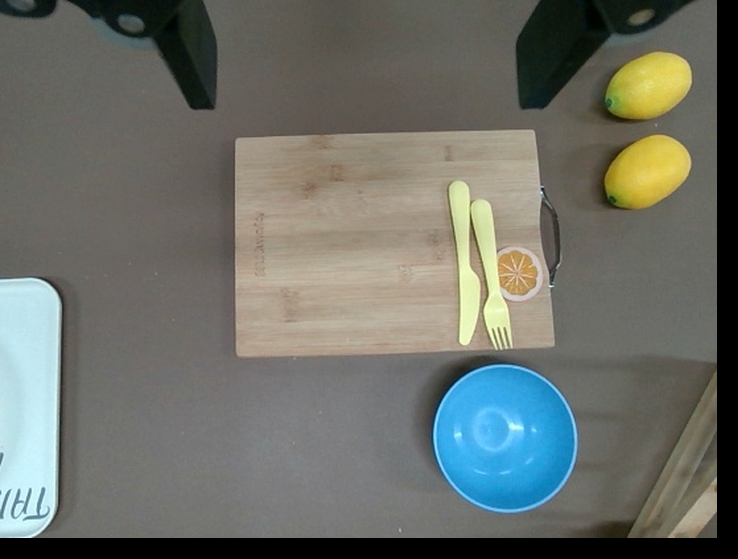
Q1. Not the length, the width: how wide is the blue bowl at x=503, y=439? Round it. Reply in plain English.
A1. Around 14 centimeters across.

